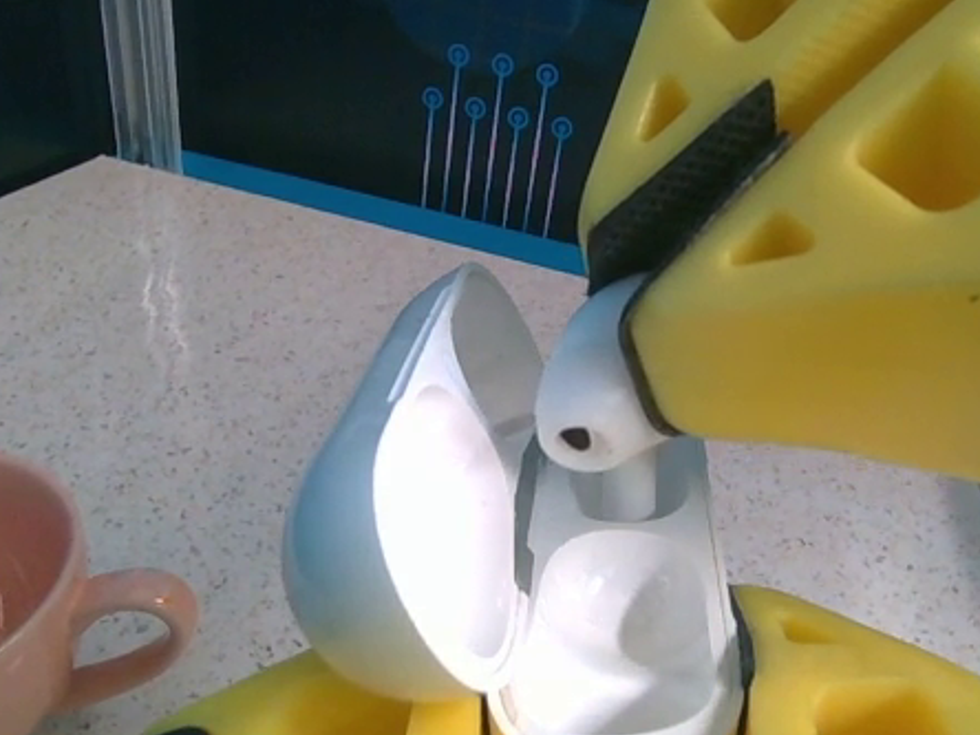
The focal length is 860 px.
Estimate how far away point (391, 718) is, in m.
0.066
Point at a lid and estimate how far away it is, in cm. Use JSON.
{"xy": [398, 541], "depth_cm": 5.9}
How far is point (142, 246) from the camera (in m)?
0.597
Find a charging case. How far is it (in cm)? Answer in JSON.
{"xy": [457, 563], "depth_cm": 6.6}
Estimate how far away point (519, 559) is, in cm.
7.6
